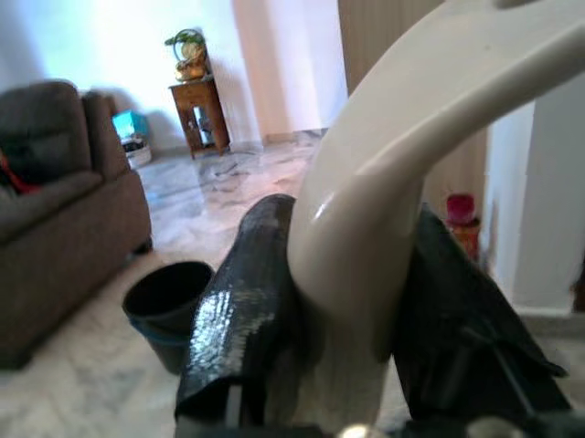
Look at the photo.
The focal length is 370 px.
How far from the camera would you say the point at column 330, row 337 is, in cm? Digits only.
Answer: 6.6
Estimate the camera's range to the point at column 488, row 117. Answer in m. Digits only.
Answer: 0.071
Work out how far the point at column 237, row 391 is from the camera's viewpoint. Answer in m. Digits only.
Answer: 0.069
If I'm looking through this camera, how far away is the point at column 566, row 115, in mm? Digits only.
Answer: 811
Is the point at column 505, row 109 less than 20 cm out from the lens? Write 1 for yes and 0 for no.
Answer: 1
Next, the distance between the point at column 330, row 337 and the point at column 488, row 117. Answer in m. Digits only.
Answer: 0.051
